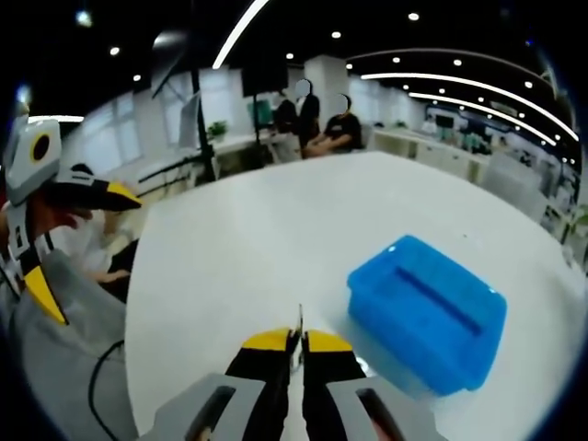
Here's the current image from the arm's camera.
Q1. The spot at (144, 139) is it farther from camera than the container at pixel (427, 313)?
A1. yes

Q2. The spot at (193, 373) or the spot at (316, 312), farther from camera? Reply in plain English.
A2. The spot at (316, 312) is the farther one.

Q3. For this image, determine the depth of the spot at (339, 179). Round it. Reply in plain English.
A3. Close to 0.57m.

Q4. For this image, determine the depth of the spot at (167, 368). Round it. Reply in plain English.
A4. 0.13m.

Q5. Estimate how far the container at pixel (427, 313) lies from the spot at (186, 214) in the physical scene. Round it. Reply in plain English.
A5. It comes to 0.52m.

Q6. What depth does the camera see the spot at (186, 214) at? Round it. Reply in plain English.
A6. Somewhere near 0.44m.

